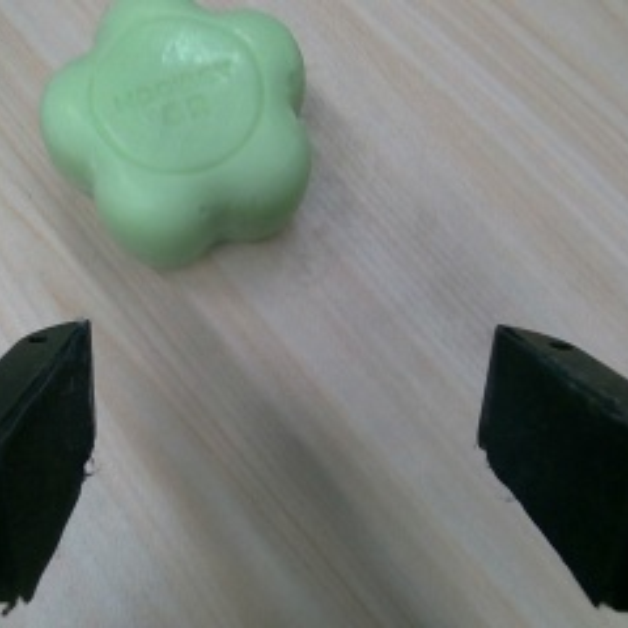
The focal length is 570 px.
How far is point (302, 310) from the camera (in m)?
0.154
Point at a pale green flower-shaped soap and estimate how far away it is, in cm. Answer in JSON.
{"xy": [168, 111], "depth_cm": 12.5}
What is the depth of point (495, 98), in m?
0.165
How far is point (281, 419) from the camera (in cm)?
14.9
